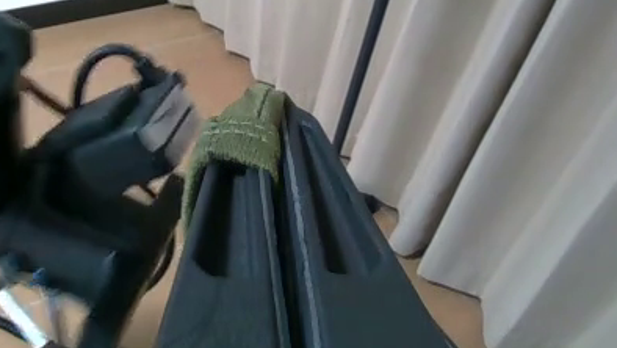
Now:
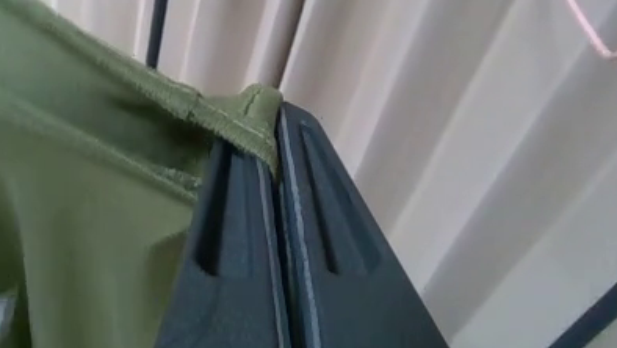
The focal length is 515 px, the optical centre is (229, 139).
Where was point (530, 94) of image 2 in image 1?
out of view
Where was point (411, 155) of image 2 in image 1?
out of view
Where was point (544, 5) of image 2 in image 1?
out of view
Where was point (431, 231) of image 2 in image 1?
out of view
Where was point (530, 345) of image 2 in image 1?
out of view
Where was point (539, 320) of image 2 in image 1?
out of view
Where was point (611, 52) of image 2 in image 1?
out of view
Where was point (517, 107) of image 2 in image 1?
out of view
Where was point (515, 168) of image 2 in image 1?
out of view
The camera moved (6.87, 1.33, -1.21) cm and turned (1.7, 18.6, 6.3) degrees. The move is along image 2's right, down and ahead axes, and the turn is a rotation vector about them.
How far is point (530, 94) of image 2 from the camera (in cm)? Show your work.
Match in image 1: out of view, so can't triangulate
Estimated depth ≈ 70.6 cm
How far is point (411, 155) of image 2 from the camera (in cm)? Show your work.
Match in image 1: out of view, so can't triangulate
Estimated depth ≈ 82.5 cm
